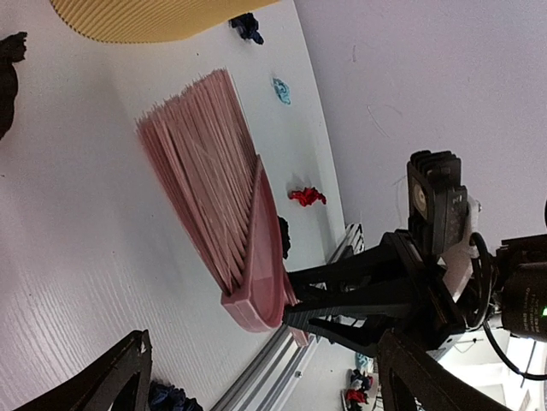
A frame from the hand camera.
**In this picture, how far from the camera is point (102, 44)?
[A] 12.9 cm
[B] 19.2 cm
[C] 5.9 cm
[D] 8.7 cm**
B

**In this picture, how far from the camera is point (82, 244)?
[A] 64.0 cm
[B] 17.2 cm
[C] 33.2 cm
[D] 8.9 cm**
B

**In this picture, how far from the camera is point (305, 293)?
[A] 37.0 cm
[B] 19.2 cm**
B

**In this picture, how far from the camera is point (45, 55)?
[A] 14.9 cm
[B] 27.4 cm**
A

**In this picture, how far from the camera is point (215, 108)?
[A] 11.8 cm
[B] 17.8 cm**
A

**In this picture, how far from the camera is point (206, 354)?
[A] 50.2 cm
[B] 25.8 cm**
B

